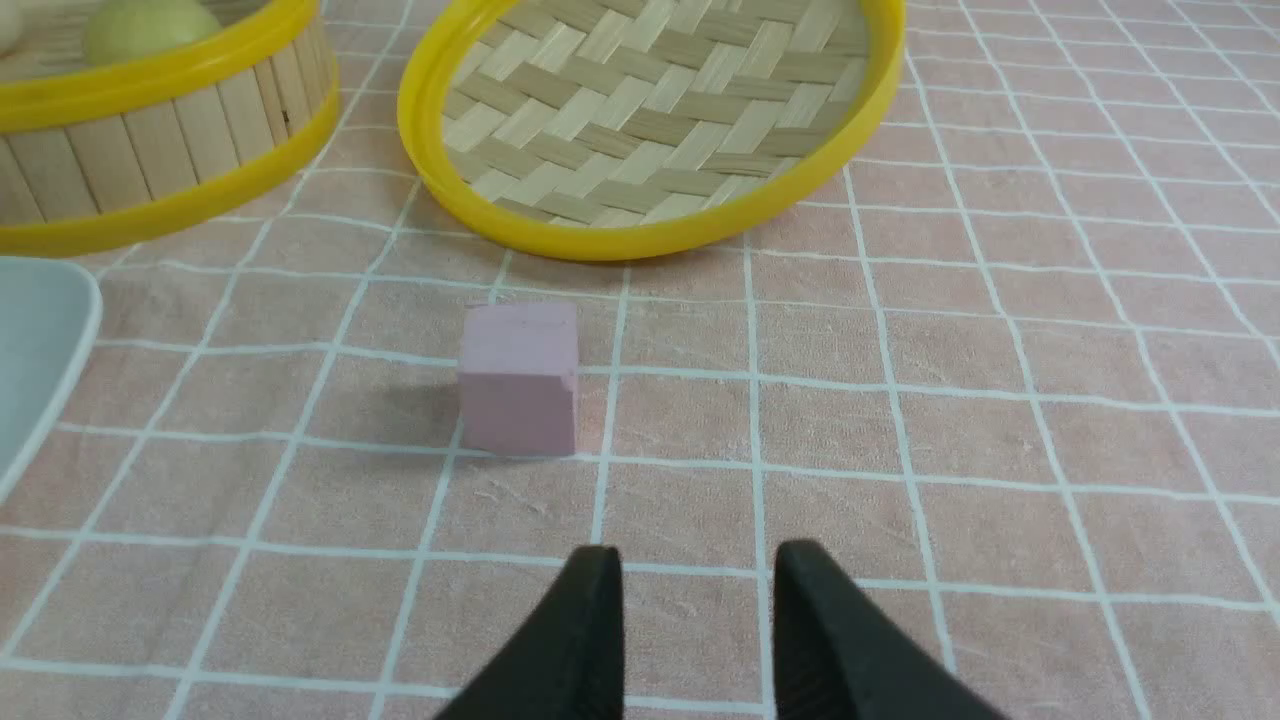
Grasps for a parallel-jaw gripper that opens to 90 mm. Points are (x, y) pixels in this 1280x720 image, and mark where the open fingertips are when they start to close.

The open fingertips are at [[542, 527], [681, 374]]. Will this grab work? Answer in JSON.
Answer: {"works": false, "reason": "slips"}

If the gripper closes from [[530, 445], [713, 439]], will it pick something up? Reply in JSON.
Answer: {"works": false, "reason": "finger_hits_object"}

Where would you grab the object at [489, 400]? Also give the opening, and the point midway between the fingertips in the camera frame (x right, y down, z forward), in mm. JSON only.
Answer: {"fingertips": [[433, 406], [612, 398]], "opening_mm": 57, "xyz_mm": [-44, 9, 293]}

